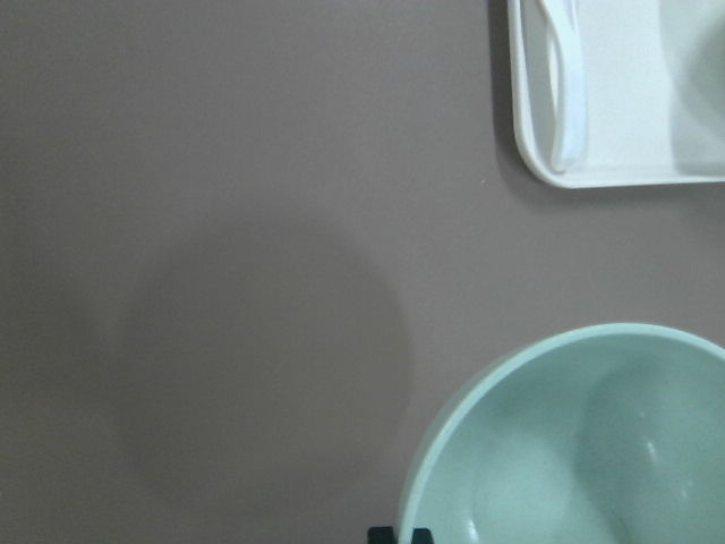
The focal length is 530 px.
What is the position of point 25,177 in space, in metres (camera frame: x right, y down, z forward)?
(-0.136, -0.039, 0.211)

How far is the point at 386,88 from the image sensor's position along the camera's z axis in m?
0.262

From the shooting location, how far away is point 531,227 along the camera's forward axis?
295mm

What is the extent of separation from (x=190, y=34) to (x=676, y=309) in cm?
32.1

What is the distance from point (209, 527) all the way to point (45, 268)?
5.32 inches

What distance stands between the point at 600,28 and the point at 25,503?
0.375 m

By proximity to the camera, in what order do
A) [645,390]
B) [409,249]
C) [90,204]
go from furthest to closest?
1. [409,249]
2. [90,204]
3. [645,390]

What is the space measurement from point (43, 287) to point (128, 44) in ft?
0.352

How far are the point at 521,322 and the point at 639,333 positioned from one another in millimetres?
119

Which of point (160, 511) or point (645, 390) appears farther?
point (160, 511)

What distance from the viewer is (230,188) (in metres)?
0.238

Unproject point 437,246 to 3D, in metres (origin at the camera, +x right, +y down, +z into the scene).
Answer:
(0.039, -0.015, 0.276)

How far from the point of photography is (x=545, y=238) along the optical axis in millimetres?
298

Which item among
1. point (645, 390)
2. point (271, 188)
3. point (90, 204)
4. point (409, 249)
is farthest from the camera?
point (409, 249)

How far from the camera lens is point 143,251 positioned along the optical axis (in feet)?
0.745

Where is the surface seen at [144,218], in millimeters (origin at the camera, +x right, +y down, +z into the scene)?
(-94, -24, 227)

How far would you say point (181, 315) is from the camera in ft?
0.766

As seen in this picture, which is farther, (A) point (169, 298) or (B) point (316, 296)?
(B) point (316, 296)

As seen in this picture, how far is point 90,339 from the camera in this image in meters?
0.221

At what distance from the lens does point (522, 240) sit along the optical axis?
0.962 ft

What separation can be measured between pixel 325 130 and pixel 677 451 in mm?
198

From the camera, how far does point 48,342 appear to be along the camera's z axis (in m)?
0.216

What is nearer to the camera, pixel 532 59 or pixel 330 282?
pixel 330 282
